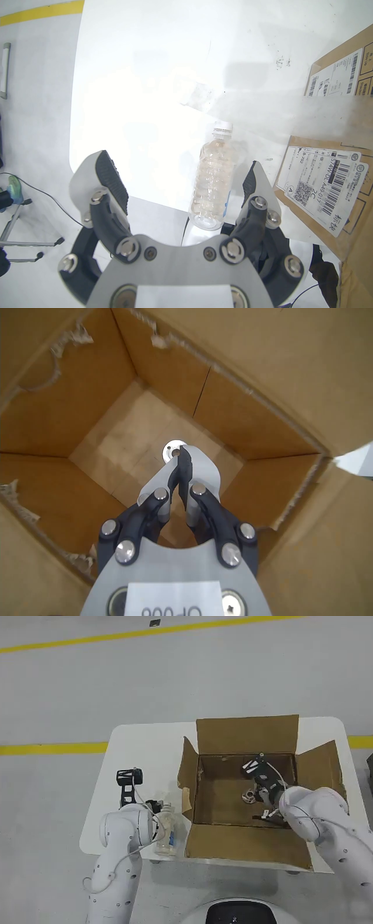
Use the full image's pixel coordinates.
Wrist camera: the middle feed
Q1. Which of these two is further from the camera: the spot at pixel x=265, y=523, the spot at pixel x=132, y=448? Answer in a sentence.
A1. Of the spot at pixel x=265, y=523 and the spot at pixel x=132, y=448, the one sitting further away is the spot at pixel x=132, y=448.

Q2. Work out how far the spot at pixel x=80, y=427 is from the camera's viewpoint. Answer in a sentence.
A2. From the look of it, the spot at pixel x=80, y=427 is 252 mm from the camera.

Q3. How much more distant from the viewpoint is the metal disc located at x=170, y=451 than the spot at pixel x=72, y=360? Answer in a sentence.
A3. Along the optical axis, the metal disc located at x=170, y=451 is offset behind the spot at pixel x=72, y=360 by 117 mm.

Q4. The spot at pixel x=50, y=453 or the spot at pixel x=96, y=356: which one is nearer the camera? Answer in a sentence.
A4. Measured from the camera, the closer of the spot at pixel x=50, y=453 and the spot at pixel x=96, y=356 is the spot at pixel x=96, y=356.

Q5. How far from the camera would you say the spot at pixel x=152, y=417 is? Answer in a sentence.
A5. The spot at pixel x=152, y=417 lies at roughly 282 mm from the camera.

